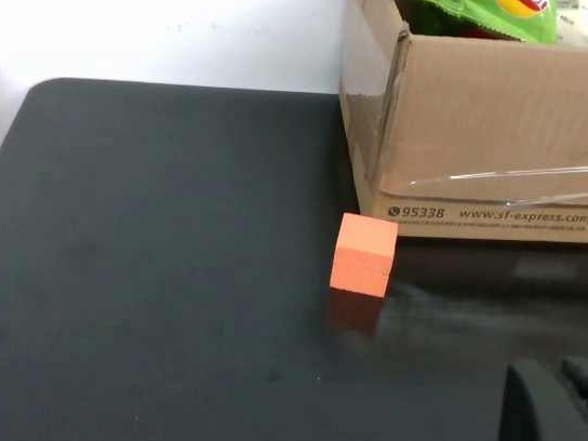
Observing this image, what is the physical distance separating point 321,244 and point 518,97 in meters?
0.15

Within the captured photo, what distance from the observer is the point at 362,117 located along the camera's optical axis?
474mm

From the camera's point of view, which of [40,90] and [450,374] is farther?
[40,90]

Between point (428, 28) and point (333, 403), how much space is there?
11.50 inches

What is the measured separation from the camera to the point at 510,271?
44.0 centimetres

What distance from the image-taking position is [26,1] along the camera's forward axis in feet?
1.82

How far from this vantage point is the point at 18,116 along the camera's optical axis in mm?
532

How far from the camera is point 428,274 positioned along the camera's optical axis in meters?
0.43

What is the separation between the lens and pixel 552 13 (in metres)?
0.39

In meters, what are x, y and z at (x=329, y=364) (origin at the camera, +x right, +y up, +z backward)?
(0.020, -0.081, -0.363)

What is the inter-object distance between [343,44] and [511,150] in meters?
0.23

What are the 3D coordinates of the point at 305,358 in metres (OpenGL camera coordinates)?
(0.006, -0.078, -0.366)

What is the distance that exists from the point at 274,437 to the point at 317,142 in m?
0.28

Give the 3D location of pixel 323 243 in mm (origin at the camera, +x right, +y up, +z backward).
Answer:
(20, -16, -443)

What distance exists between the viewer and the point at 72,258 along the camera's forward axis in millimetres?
410

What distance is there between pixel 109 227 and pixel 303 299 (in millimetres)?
140

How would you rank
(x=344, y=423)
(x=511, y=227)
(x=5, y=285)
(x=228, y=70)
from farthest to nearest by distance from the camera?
(x=228, y=70), (x=511, y=227), (x=5, y=285), (x=344, y=423)

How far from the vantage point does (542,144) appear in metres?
0.40

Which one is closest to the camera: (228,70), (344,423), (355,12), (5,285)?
(344,423)

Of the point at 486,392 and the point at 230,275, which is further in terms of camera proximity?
the point at 230,275

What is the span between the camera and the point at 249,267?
418mm

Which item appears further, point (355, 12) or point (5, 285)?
point (355, 12)

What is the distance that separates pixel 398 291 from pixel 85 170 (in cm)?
24.4
